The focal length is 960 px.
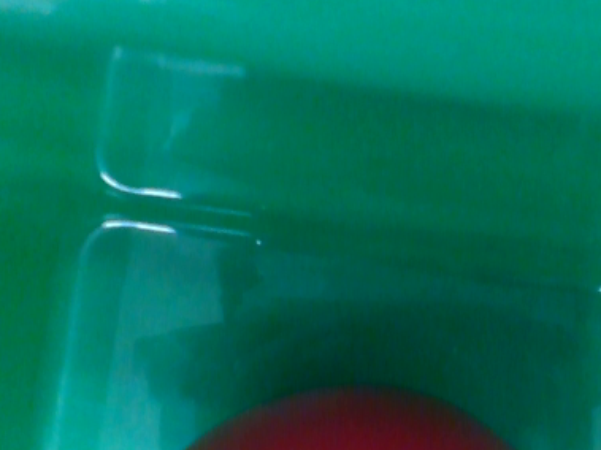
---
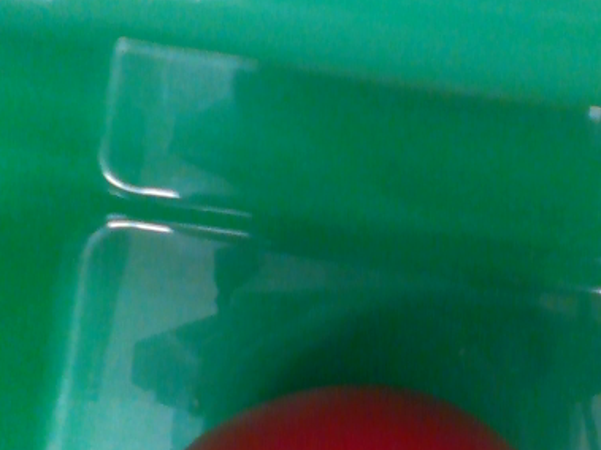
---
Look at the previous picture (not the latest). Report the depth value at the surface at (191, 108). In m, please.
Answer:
0.184 m
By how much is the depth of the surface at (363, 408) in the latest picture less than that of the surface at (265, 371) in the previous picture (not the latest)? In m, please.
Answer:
0.048 m
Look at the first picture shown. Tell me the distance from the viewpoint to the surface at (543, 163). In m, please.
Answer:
0.179 m
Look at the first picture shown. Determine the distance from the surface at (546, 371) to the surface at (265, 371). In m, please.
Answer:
0.054 m
